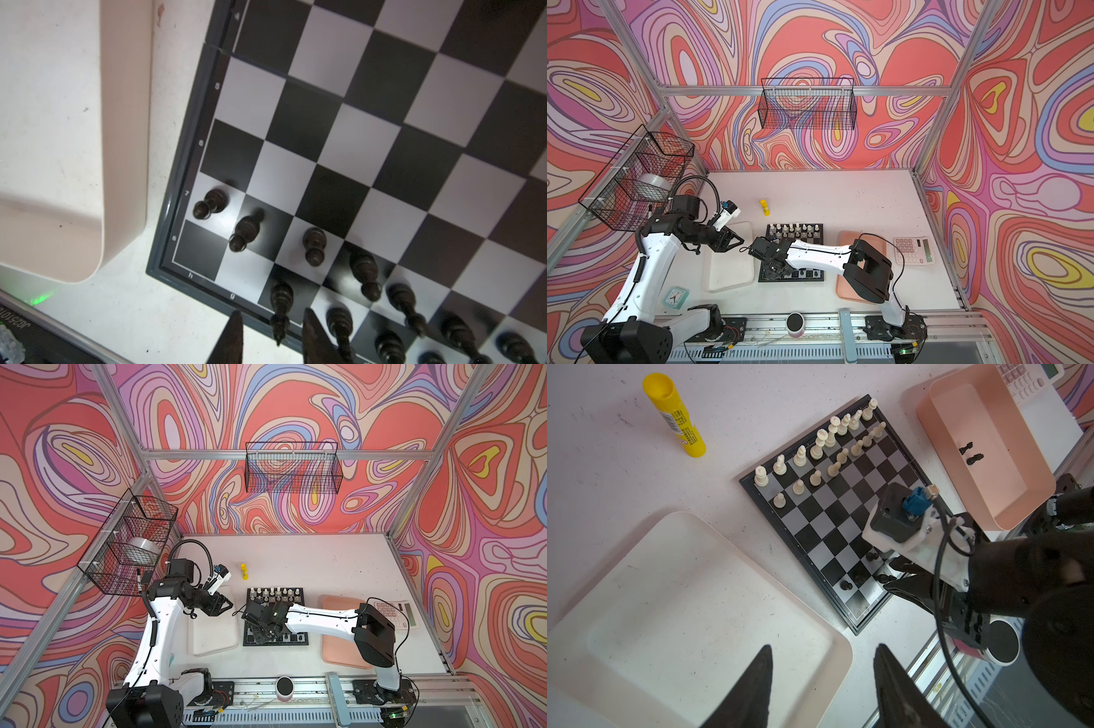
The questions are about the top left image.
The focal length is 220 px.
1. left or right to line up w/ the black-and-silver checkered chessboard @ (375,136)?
Right
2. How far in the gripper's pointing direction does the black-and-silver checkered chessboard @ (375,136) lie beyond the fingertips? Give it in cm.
About 3.8 cm
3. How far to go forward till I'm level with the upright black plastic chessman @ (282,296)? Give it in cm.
About 2.1 cm
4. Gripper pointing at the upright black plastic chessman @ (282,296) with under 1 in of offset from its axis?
Yes
